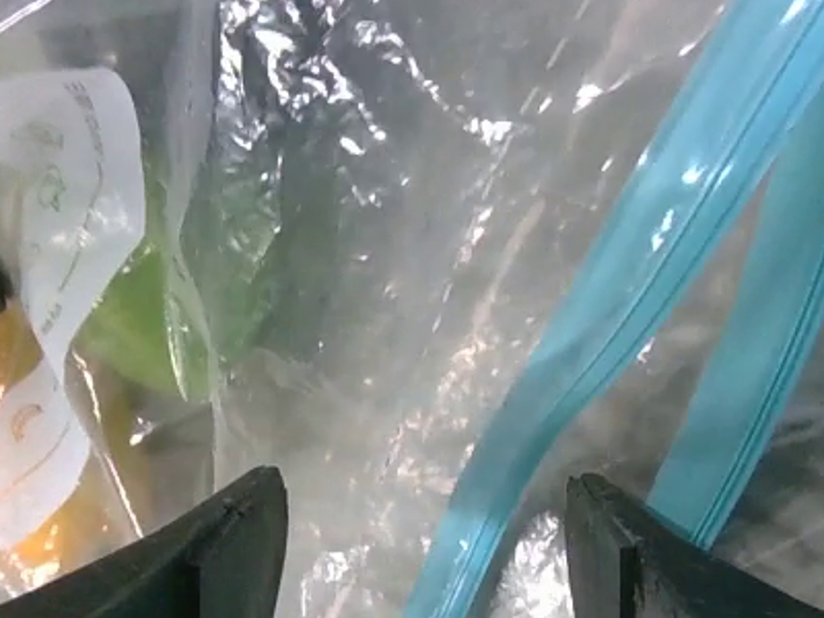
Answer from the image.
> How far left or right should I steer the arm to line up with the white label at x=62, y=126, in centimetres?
8.1 centimetres to the left
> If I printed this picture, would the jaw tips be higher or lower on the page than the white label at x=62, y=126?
Lower
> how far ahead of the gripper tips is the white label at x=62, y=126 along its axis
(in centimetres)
Roughly 6.9 centimetres
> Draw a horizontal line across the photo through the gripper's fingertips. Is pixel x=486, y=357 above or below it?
Above
